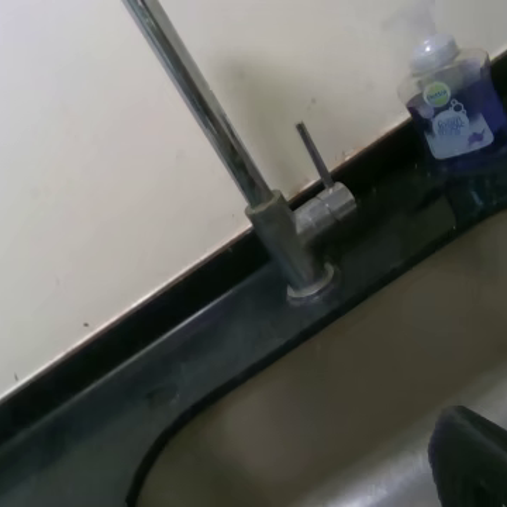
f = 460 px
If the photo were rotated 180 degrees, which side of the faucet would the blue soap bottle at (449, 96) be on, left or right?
left
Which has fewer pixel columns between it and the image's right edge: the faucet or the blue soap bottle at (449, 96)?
the blue soap bottle
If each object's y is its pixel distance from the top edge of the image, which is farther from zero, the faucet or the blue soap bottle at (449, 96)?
the faucet
